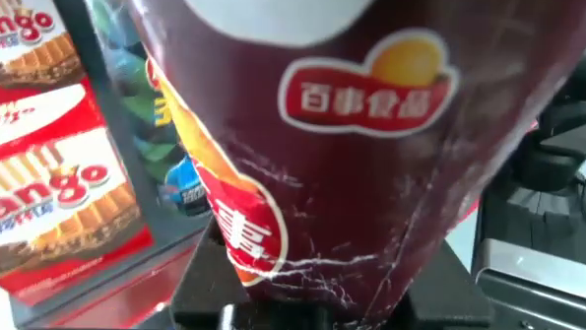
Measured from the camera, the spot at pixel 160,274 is 27.0 cm away.
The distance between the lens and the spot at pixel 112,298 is 25.2 cm.
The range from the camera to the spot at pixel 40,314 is 22.8 cm.
